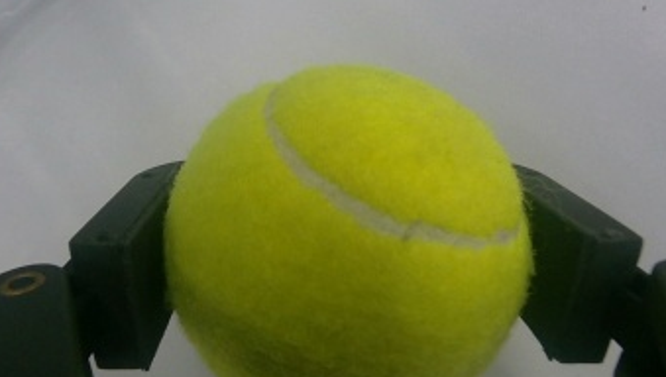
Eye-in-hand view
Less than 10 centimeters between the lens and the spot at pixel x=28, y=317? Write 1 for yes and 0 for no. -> 1
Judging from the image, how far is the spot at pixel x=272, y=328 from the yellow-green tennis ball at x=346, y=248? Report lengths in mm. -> 17 millimeters
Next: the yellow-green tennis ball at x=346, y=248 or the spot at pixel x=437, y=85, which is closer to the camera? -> The yellow-green tennis ball at x=346, y=248
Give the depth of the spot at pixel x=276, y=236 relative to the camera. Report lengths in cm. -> 6.4 centimeters
